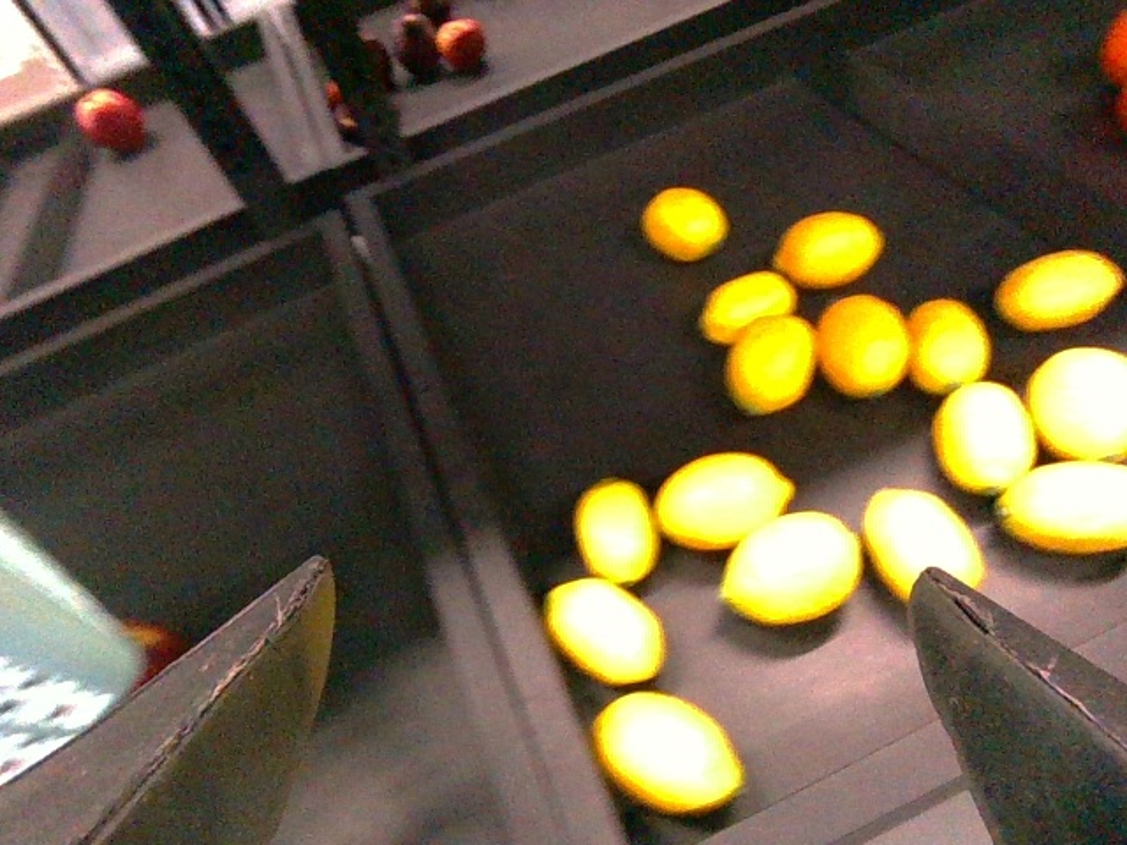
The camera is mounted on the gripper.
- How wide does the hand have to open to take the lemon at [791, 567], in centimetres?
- 6.3 cm.
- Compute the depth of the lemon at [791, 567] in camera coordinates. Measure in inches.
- 16.6 in.
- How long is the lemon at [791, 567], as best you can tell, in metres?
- 0.090 m.
